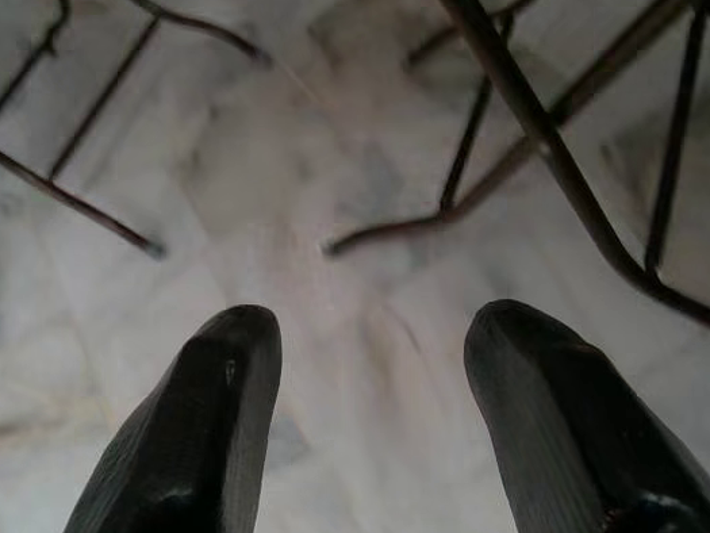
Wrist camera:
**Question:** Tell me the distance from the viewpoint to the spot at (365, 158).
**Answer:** 989 mm

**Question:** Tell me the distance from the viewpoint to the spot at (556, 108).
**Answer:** 479 mm

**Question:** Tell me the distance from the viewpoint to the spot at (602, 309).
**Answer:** 818 mm

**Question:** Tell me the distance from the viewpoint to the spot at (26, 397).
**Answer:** 931 mm

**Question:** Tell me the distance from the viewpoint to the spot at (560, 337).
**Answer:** 82 mm

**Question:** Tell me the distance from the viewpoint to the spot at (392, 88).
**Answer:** 1051 mm

